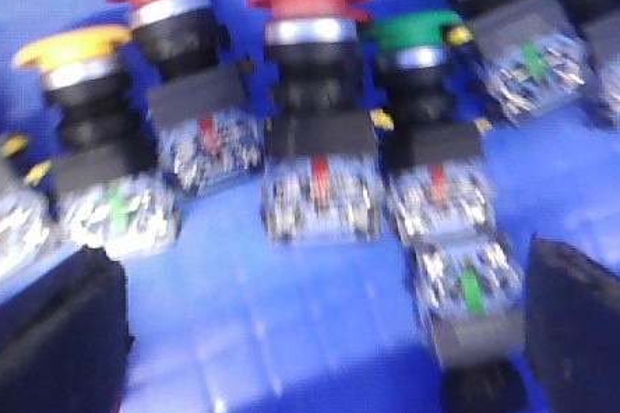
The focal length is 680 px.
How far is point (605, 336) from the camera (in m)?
0.087
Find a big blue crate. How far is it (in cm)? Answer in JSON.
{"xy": [282, 374], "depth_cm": 25.4}
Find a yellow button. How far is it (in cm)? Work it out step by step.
Position in the image: (92, 42)
Opposite edges: (14, 63), (128, 32)
Size in the image = √((128 − 14)² + (63 − 32)²) = 118 px
True size ≈ 3.7 cm
Depth = focal length × true size / size in the image = 680 × 3.7 / 118 = 21.3 cm
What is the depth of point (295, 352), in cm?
25.5
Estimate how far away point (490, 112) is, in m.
0.244
